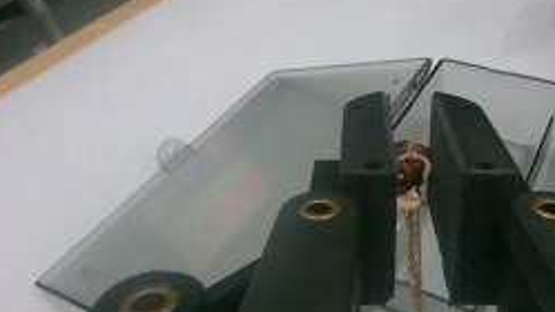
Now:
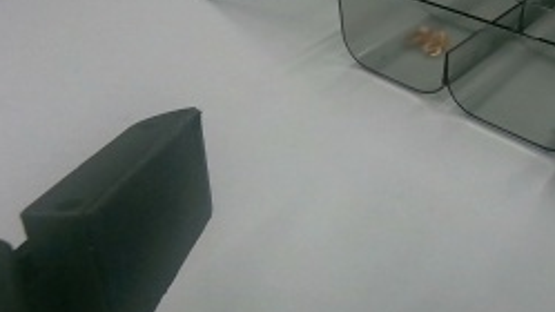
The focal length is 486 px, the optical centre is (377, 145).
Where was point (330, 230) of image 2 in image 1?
out of view
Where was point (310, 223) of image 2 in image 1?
out of view
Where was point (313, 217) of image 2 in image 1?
out of view
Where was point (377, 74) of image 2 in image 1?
out of view
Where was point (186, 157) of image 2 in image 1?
on the gripper
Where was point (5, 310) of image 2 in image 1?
on the gripper
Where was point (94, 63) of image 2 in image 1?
out of view
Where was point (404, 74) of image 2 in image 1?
out of view
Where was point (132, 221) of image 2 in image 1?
on the gripper
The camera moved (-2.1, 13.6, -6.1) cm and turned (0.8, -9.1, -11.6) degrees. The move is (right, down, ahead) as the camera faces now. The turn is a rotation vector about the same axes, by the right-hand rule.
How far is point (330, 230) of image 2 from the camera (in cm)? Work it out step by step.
In image 1: out of view, so can't triangulate
Estimated depth: about 16.0 cm
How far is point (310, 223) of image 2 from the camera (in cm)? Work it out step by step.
In image 1: out of view, so can't triangulate
Estimated depth: about 16.3 cm
